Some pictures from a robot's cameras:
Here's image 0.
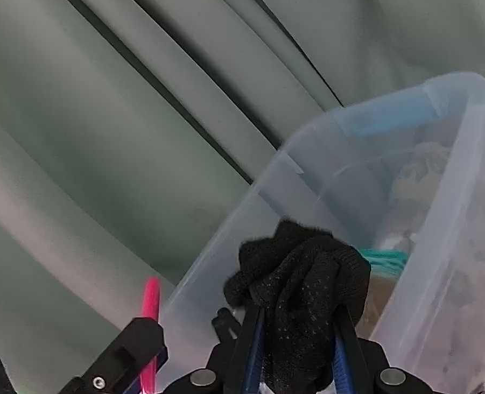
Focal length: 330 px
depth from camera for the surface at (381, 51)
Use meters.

0.329m

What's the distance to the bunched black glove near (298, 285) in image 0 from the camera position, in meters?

0.114m

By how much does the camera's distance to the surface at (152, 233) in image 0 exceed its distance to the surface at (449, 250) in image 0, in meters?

0.217m

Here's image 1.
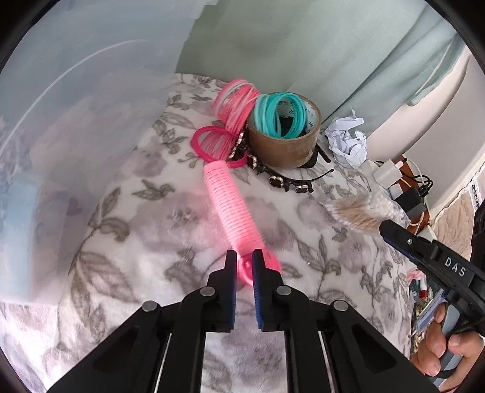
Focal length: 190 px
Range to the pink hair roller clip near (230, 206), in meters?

0.144m

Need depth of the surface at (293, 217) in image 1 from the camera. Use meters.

0.193m

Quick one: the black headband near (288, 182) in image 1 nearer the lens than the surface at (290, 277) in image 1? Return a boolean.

false

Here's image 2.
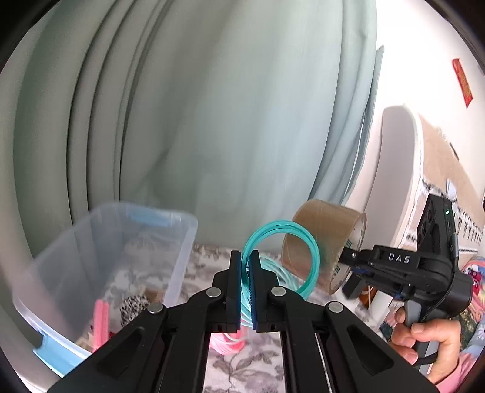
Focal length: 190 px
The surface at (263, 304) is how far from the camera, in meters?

0.076m

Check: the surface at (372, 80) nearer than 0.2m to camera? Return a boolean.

false

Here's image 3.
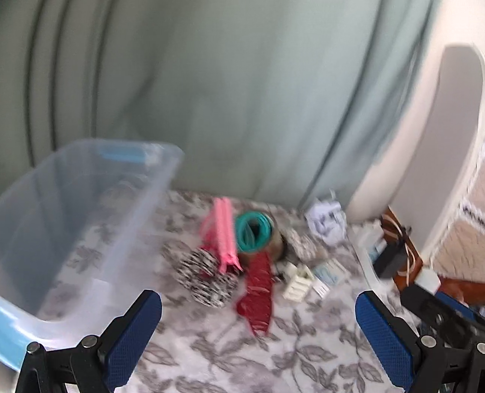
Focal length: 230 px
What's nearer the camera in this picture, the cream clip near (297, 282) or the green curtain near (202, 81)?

the cream clip

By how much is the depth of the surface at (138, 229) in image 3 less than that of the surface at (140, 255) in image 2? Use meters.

0.263m

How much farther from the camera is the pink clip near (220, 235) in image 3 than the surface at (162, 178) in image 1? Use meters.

0.154m

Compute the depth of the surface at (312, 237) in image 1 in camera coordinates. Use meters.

0.188m

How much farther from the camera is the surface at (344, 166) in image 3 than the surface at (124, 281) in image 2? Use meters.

0.106m

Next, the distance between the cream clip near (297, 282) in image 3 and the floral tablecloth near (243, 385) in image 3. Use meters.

0.175m

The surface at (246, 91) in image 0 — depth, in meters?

0.353m

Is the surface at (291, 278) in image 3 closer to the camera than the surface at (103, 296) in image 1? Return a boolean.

false

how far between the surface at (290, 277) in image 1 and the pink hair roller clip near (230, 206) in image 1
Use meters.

0.083m

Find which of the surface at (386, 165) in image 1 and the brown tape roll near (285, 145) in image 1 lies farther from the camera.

the surface at (386, 165) in image 1

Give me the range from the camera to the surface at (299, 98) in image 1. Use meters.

0.185m

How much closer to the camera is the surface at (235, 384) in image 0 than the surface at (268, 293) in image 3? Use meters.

0.199m

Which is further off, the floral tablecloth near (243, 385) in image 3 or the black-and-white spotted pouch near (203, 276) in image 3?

the black-and-white spotted pouch

